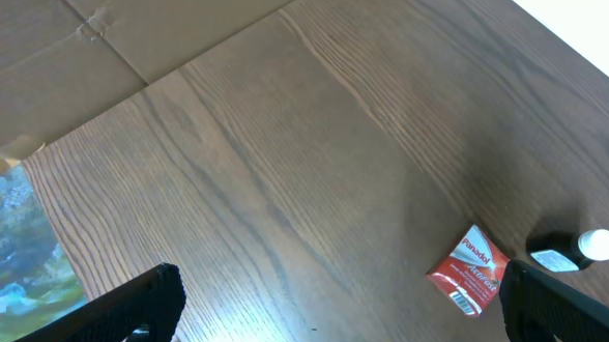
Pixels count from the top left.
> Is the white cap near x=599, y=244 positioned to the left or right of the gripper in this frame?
Right
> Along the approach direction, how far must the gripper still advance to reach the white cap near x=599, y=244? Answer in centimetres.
19.7 cm
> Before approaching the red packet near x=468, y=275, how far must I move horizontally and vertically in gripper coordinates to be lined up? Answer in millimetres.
160 mm to the right, 224 mm down
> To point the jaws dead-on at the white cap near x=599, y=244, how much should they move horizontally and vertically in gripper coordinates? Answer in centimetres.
27.0 cm to the right, 15.3 cm down
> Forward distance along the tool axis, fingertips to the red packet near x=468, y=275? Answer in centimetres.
22.7 cm
